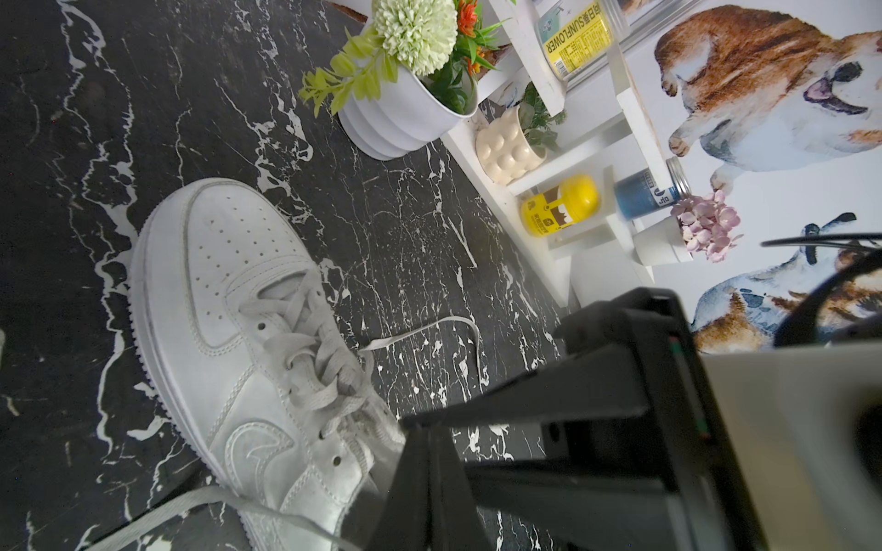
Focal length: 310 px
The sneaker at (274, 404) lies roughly ten centimetres from the fingertips.
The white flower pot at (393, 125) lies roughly twenty-eight centimetres from the fingertips.
